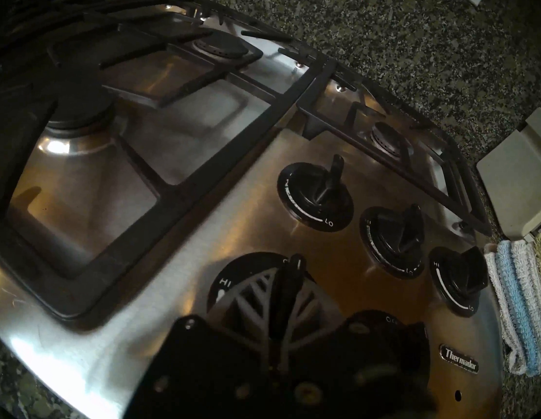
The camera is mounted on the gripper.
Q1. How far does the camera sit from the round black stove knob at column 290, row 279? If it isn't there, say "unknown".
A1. ~107 mm

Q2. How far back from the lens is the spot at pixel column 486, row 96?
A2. ~361 mm

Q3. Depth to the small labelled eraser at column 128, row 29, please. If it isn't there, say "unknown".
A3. unknown

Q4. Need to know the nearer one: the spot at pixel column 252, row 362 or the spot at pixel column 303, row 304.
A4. The spot at pixel column 252, row 362

